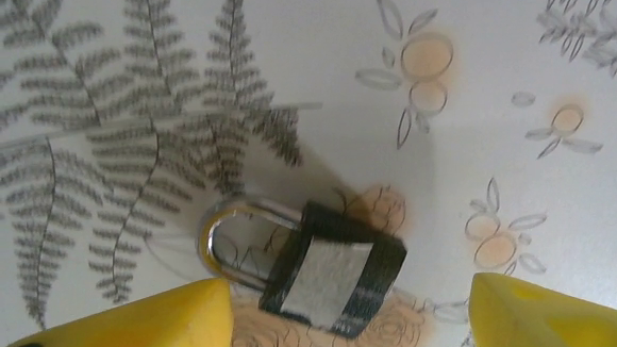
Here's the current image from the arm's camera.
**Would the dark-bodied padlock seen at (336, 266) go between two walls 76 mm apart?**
yes

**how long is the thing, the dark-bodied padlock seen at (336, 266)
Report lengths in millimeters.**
52

